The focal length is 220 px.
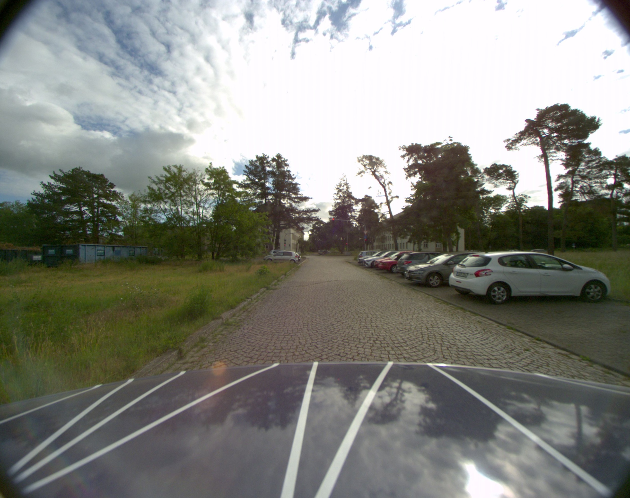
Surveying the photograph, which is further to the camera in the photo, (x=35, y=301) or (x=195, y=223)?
(x=195, y=223)

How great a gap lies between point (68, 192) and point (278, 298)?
5874 cm

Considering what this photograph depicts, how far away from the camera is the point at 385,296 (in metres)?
8.19

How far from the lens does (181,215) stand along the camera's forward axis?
72.6 feet

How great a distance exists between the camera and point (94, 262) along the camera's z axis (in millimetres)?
16621

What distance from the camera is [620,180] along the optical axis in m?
37.2

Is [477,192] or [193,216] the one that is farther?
[477,192]

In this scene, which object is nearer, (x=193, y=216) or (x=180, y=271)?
(x=180, y=271)

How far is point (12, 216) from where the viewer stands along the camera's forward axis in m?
45.5

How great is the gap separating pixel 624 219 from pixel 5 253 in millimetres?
76743

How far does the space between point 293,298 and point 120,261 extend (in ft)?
57.4

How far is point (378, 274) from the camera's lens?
642 inches

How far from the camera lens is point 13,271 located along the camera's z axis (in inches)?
424

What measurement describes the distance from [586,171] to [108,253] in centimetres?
7682

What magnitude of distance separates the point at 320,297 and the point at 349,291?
64.4 inches

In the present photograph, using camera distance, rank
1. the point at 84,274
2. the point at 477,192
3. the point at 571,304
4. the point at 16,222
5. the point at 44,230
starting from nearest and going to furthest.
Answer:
1. the point at 571,304
2. the point at 84,274
3. the point at 477,192
4. the point at 44,230
5. the point at 16,222

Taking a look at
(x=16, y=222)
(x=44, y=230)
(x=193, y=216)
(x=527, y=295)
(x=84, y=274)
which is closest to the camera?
(x=527, y=295)

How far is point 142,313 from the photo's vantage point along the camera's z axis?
4.88 meters

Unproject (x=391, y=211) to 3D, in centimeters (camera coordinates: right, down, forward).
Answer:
(1438, -755, 4233)

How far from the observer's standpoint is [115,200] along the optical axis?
1832 inches

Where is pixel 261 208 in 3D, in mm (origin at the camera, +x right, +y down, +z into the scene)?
(-10013, -7963, 40704)

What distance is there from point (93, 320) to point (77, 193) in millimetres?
59635

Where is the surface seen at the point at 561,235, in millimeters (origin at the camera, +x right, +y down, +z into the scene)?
(47504, -3072, 42844)
